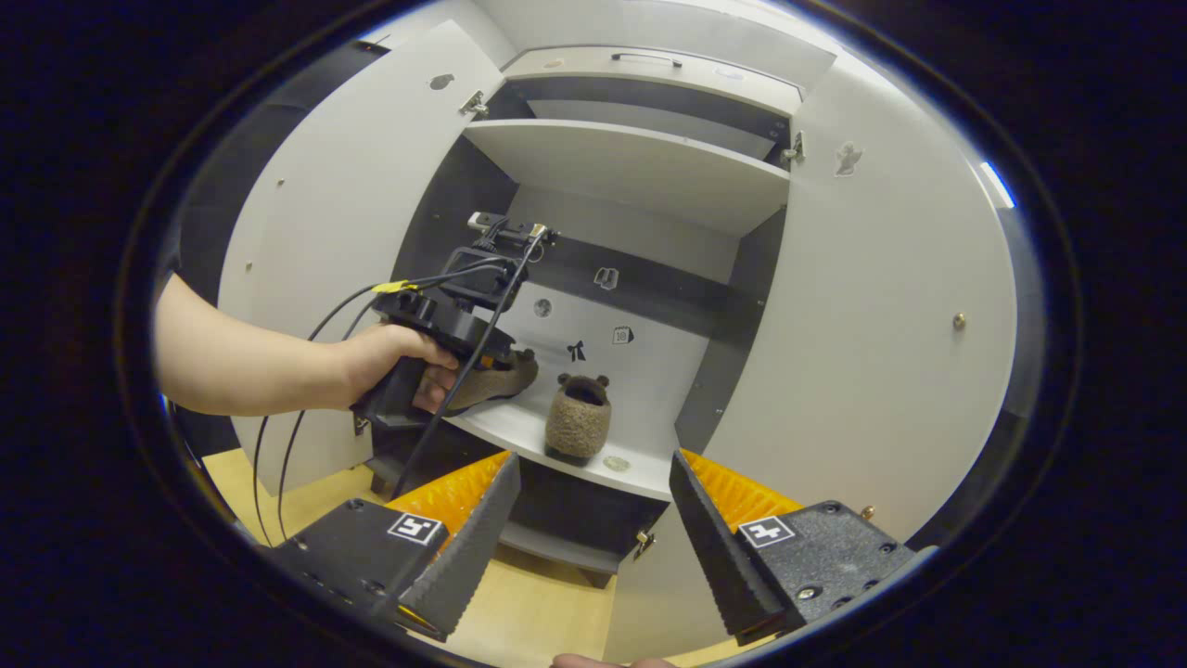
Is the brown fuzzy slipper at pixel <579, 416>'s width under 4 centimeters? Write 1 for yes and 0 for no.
0
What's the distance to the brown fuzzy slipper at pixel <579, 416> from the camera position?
Depth: 0.308 meters.
